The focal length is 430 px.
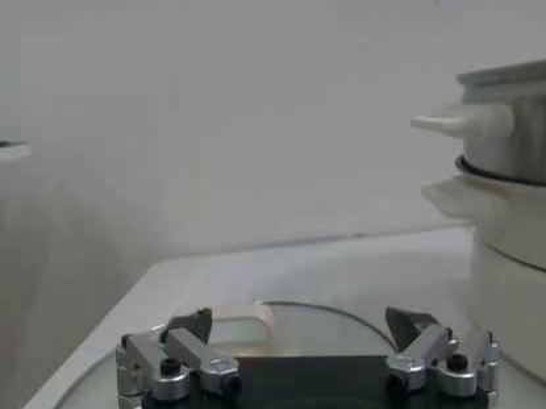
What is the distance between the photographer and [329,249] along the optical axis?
2.093 feet

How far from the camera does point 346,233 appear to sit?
26.61 inches

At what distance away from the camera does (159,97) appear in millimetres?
645

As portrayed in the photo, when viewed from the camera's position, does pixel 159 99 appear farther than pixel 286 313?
Yes

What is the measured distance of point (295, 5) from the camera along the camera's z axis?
60.2 centimetres

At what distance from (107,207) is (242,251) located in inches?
8.99

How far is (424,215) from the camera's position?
0.661 m

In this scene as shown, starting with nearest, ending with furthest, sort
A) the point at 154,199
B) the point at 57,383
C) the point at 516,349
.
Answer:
the point at 516,349 → the point at 57,383 → the point at 154,199

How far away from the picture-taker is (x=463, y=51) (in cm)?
60.2

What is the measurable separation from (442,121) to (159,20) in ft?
1.575

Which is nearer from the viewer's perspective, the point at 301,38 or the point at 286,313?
the point at 286,313

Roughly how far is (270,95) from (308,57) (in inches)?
2.98

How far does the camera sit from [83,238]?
2.315 ft

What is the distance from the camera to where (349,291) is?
1.612ft

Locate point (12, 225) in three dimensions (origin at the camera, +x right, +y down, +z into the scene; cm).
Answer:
(-42.8, 3.5, 70.8)

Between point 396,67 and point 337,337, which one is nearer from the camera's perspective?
point 337,337

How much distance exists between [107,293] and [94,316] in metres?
0.051

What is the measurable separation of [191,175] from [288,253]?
19.1 cm

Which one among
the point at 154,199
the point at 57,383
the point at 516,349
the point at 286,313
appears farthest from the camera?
the point at 154,199

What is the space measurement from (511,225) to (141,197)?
54.3cm

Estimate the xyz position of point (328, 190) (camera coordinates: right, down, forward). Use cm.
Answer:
(8.4, -2.2, 66.2)

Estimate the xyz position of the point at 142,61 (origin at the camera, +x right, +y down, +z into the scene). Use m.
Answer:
(-0.190, -0.208, 0.634)

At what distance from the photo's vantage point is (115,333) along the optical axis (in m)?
0.466
